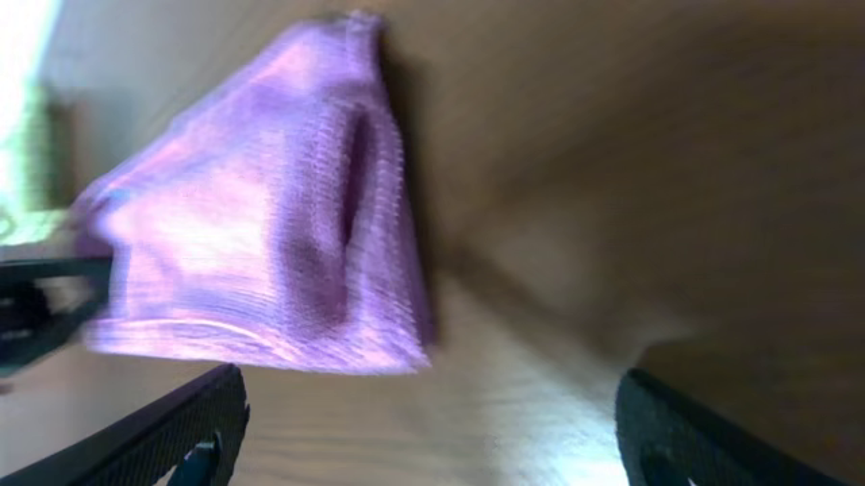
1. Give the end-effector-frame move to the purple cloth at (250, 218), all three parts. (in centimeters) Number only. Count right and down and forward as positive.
(-6.9, -0.9, 8.5)
